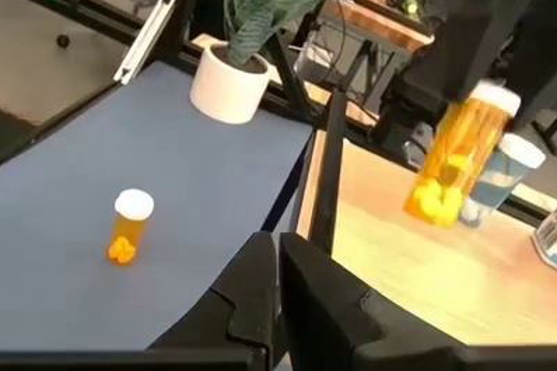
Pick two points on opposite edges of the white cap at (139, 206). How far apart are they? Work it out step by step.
True span ≈ 2.7 cm
Opposite edges: (118, 196), (151, 212)
Span in the image = √((151 − 118)² + (212 − 196)²) = 37 px
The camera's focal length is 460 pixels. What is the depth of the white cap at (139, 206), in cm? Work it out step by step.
Distance = focal length × true span / span in the image = 460 × 2.7 / 37 = 33.6 cm
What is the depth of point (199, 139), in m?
0.55
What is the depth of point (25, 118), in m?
1.83
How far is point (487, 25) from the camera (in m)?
0.17
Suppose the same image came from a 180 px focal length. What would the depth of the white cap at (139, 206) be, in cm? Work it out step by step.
Distance = focal length × true span / span in the image = 180 × 2.7 / 37 = 13.1 cm
